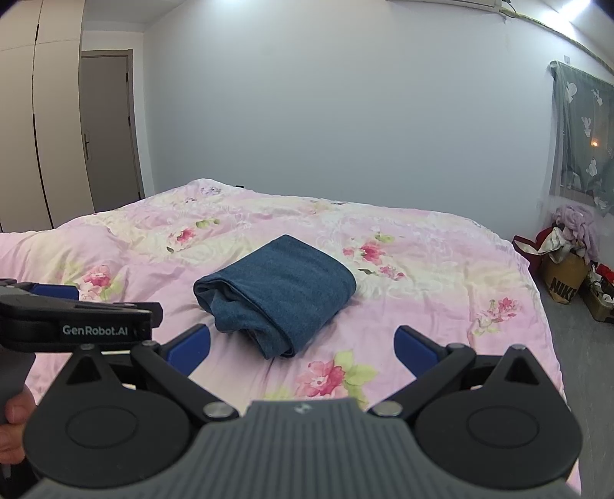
Given 130cm, is the door @ (108, 134) nearer the camera than that?
A. Yes
B. No
Answer: B
Say which is nearer to the lens: point (177, 42) or point (378, 245).
A. point (378, 245)
B. point (177, 42)
Answer: A
Estimate the distance between the camera and point (255, 327).
A. 151cm
B. 41cm
C. 287cm
D. 79cm
Answer: B
